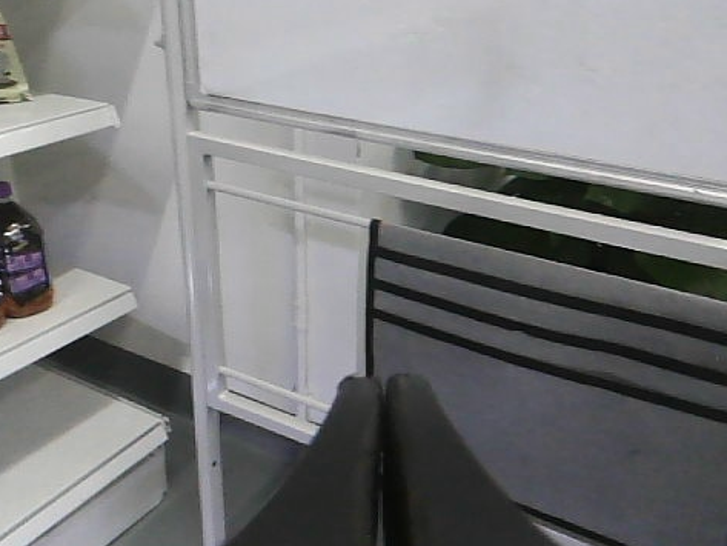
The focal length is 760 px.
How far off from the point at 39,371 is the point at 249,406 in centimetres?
70.1

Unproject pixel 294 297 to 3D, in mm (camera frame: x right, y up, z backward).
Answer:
(-126, -45, -1387)

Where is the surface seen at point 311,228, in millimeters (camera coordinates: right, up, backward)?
(-91, 77, -1316)

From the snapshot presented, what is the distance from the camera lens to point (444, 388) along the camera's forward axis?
0.824 m

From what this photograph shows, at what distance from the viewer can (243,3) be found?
30.77 inches

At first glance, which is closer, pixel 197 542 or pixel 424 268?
pixel 424 268

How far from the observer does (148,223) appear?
153.3 cm

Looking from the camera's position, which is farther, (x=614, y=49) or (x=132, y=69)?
(x=132, y=69)

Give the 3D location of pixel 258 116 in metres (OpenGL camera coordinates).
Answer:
(-0.114, 0.170, -0.821)

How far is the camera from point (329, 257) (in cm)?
132.4

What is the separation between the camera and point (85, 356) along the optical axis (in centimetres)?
178.2

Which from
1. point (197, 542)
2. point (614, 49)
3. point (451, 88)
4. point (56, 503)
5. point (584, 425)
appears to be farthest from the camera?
point (197, 542)

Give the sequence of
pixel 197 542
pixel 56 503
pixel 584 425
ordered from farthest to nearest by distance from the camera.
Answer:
1. pixel 197 542
2. pixel 56 503
3. pixel 584 425

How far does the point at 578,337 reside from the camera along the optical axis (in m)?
0.714

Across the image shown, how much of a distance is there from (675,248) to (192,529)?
42.38 inches

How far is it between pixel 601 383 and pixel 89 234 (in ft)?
4.039

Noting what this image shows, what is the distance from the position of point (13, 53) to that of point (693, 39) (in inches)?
39.49

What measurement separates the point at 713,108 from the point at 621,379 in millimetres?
259

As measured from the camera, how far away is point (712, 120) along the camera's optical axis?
1.944 feet

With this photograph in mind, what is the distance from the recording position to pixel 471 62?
676 millimetres

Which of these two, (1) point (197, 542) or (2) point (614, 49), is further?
(1) point (197, 542)

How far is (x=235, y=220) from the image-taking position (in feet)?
4.626

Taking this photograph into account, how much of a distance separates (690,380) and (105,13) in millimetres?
1168
